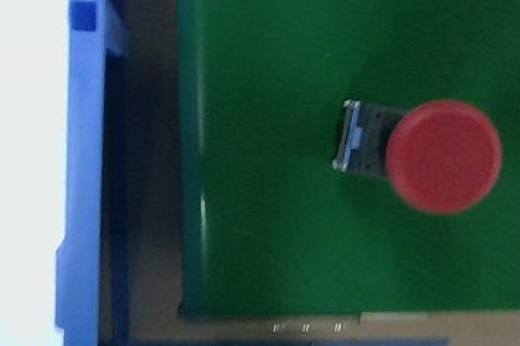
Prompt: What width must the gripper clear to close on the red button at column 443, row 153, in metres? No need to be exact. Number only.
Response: 0.04

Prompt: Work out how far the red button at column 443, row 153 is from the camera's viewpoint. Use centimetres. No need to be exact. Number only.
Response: 25

